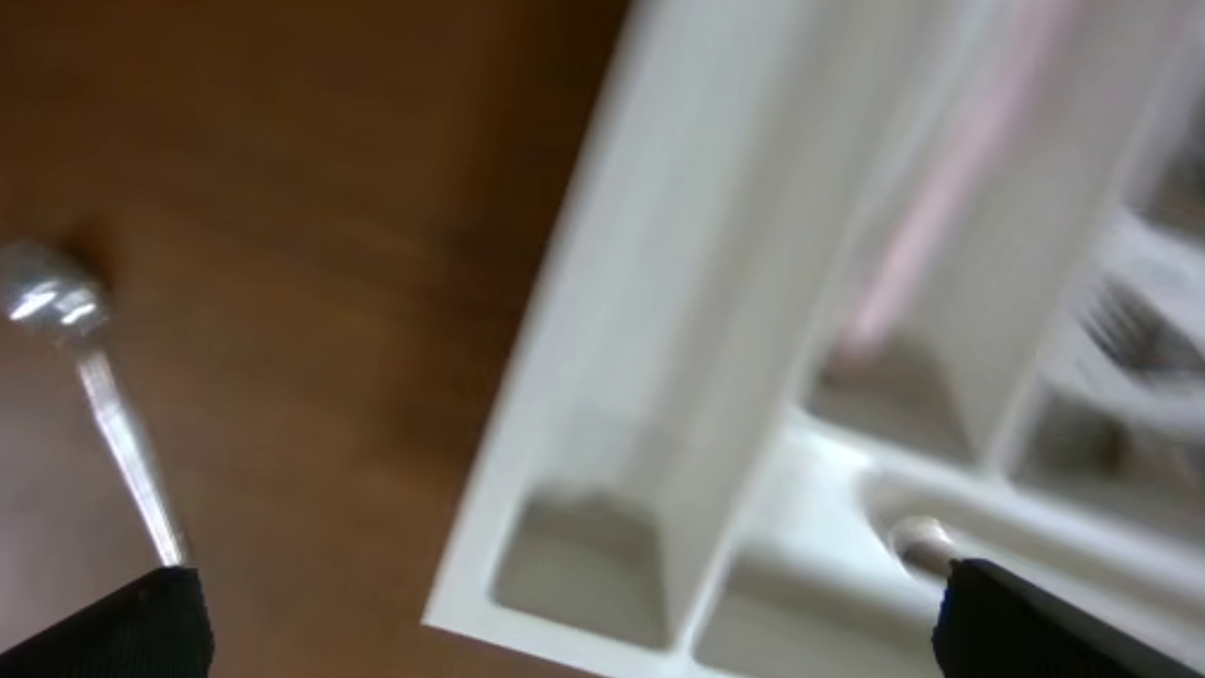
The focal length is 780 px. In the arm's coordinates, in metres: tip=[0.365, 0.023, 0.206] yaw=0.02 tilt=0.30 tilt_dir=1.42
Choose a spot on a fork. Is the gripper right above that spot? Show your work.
Fork: pixel (1146, 344)
Going straight down, the gripper lands at: (549, 353)
Error right in the picture ~ 0.246 m
Error up in the picture ~ -0.003 m
Picture right, in the arm's axes = (cos(yaw), sin(yaw)) = (cos(0.02), sin(0.02)) = (1.000, 0.020)
Picture up, in the arm's axes = (-sin(yaw), cos(yaw)) = (-0.020, 1.000)
Move = error right * picture right + error up * picture up = 0.246 * (1.000, 0.020) + (-0.003) * (-0.020, 1.000) = (0.246, 0.002) m
Target = tip + move = (0.365, 0.023) + (0.246, 0.002) = (0.611, 0.025) m
Distance to move = sqrt(0.246**2 + 0.002**2) = 0.246 m
Lined up (within 0.02 m)? 0.246 >= 0.02, so no
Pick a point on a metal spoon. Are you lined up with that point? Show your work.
Metal spoon: pixel (48, 294)
Going straight down, the gripper lands at: (549, 353)
Error right in the picture ~ -0.182 m
Error up in the picture ~ 0.015 m
Picture right, in the arm's axes = (cos(yaw), sin(yaw)) = (cos(0.02), sin(0.02)) = (1.000, 0.020)
Picture up, in the arm's axes = (-sin(yaw), cos(yaw)) = (-0.020, 1.000)
Move = error right * picture right + error up * picture up = -0.182 * (1.000, 0.020) + 0.015 * (-0.020, 1.000) = (-0.182, 0.011) m
Target = tip + move = (0.365, 0.023) + (-0.182, 0.011) = (0.183, 0.034) m
Distance to move = sqrt((-0.182)**2 + 0.011**2) = 0.182 m
Lined up (within 0.02 m)? 0.182 >= 0.02, so no
